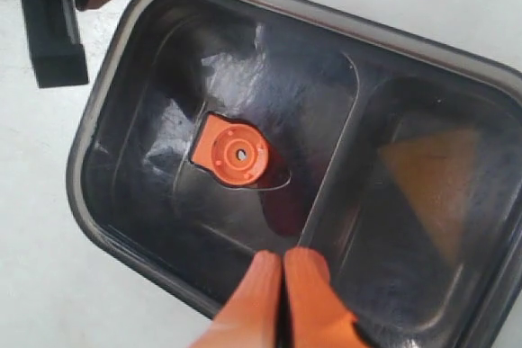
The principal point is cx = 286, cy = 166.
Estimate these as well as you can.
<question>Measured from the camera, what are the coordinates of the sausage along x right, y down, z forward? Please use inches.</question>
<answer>(0.0, 1.2, 10.9)</answer>
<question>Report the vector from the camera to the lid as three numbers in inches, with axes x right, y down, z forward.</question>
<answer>(0.3, -0.9, 11.0)</answer>
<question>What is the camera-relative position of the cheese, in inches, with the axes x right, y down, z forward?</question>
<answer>(3.3, 0.3, 9.6)</answer>
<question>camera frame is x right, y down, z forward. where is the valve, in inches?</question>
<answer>(-1.1, -0.3, 9.0)</answer>
